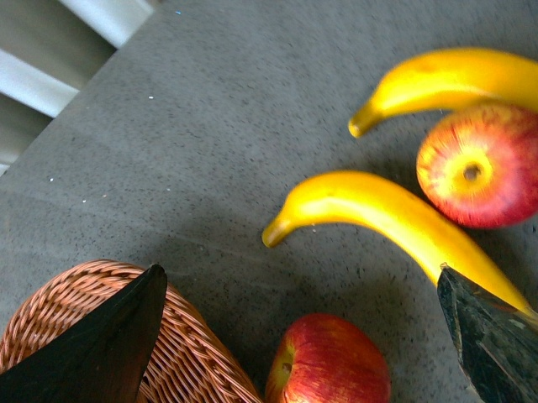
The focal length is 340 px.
jaws-to-wicker basket at (x=76, y=306) translation (centimetres; positive means right and up and forward)	(-17, -15, +13)
